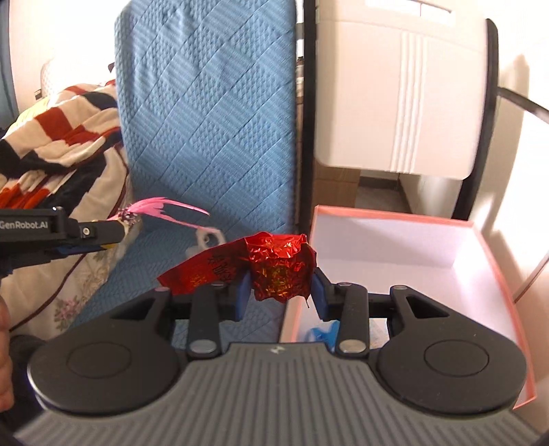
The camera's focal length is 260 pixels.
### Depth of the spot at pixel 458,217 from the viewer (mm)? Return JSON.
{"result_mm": 416}

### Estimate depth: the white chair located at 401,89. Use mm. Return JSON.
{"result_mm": 322}

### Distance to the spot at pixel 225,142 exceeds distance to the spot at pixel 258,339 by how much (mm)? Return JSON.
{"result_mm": 74}

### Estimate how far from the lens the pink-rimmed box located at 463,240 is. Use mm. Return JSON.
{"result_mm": 384}

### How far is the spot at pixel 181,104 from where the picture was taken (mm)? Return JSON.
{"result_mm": 393}

